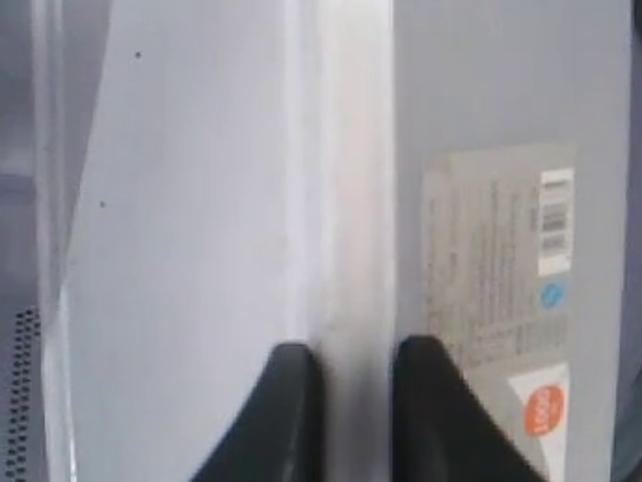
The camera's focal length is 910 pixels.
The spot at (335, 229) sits 0.109 m from the camera.
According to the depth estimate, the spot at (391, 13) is 0.110 m from the camera.
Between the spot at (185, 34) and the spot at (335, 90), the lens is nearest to the spot at (335, 90).
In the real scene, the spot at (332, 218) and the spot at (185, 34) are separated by 0.056 m, point to point.
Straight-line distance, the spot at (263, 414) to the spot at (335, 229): 0.024 m.
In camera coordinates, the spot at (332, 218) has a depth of 0.109 m.
